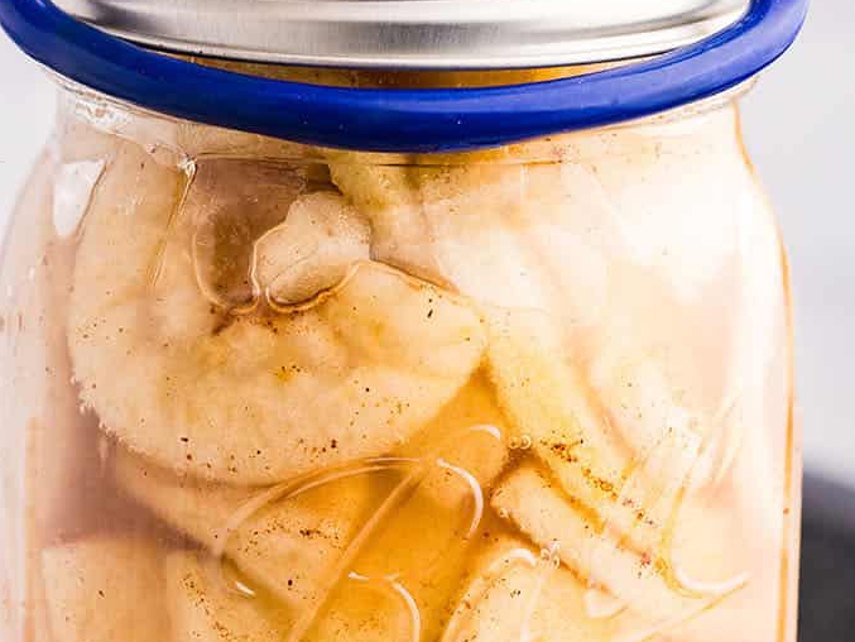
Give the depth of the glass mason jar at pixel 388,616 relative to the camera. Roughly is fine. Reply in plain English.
Roughly 364 millimetres from the viewpoint.
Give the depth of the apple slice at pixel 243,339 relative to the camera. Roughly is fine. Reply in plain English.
Roughly 361 millimetres from the viewpoint.
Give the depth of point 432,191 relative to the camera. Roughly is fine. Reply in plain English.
Roughly 362 millimetres from the viewpoint.
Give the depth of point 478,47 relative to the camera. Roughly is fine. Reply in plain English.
Roughly 359 millimetres from the viewpoint.
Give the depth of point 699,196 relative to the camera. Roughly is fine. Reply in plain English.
Roughly 381 millimetres from the viewpoint.
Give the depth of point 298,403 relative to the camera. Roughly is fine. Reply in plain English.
Roughly 360 millimetres from the viewpoint.
